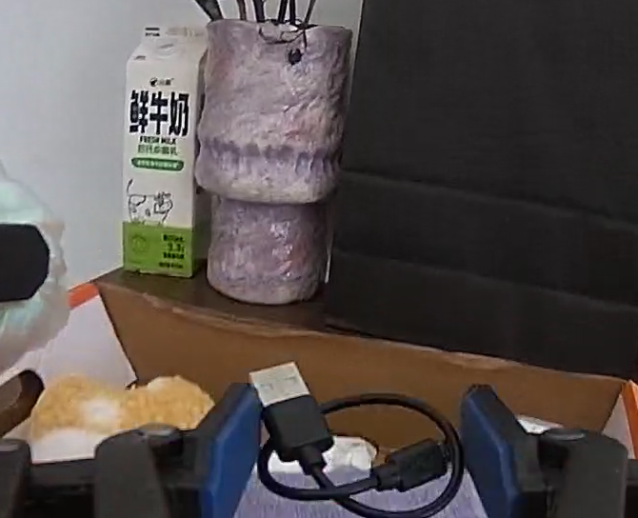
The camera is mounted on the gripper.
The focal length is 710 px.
1. Work out how far the surface at (103, 144) is from the camera's viewpoint. Round it.
78 centimeters
2. Guess how far the surface at (297, 33) is from the lens. Round it.
54 centimeters
3. Out of the surface at (153, 308) and the surface at (93, 174), which one is the farther away?
the surface at (93, 174)
